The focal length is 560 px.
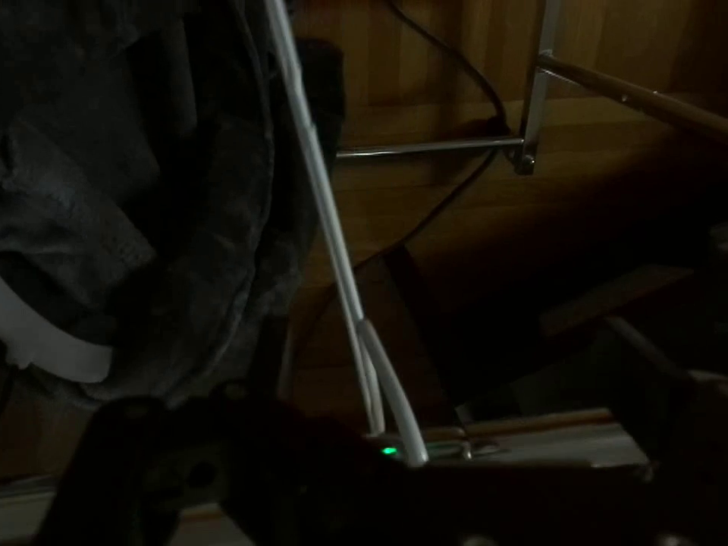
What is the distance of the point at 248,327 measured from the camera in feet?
1.423

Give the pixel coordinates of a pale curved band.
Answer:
[10,325]

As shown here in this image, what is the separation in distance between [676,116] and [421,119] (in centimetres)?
45.5

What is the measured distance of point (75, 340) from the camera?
0.266 metres

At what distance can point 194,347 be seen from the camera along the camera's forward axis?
1.066 feet

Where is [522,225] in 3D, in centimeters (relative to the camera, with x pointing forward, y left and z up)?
(112.7, -31.4, 9.4)

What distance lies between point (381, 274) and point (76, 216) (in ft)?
2.778

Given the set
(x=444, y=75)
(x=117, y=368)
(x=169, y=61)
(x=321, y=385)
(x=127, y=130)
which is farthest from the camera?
(x=321, y=385)

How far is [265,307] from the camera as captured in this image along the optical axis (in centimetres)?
48.0

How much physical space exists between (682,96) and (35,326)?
1156mm

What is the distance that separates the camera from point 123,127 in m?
0.491

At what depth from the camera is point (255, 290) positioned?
47.0cm

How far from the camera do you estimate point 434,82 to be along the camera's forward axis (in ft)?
3.191

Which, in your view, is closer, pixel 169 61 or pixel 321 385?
pixel 169 61

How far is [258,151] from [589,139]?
74.1cm

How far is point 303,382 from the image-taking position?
1263 millimetres

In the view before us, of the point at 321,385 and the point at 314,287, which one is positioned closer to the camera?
the point at 314,287

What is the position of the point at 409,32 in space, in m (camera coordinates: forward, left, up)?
(0.926, -0.074, 0.398)
